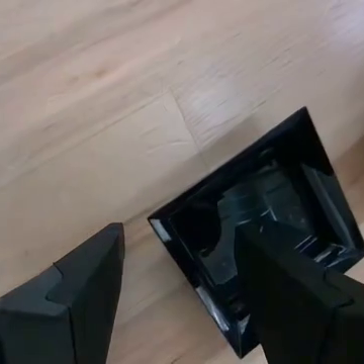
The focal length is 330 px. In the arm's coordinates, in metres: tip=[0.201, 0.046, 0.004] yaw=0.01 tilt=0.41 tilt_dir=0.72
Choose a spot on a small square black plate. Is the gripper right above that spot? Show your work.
Small square black plate: at (280, 194)
Going straight down, the gripper lands at: (185, 242)
Error right in the image ~ 0.035 m
Error up in the image ~ 0.016 m
Image right, in the arm's axes = (cos(yaw), sin(yaw)) = (cos(0.01), sin(0.01)) = (1.000, 0.010)
Image up, in the arm's axes = (-sin(yaw), cos(yaw)) = (-0.010, 1.000)
Move = error right * image right + error up * image up = 0.035 * (1.000, 0.010) + 0.016 * (-0.010, 1.000) = (0.035, 0.016) m
New position = tip + move = (0.201, 0.046) + (0.035, 0.016) = (0.236, 0.062) m
Distance to move = sqrt(0.035**2 + 0.016**2) = 0.038 m
Lined up (within 0.02 m)? 0.038 >= 0.02, so no
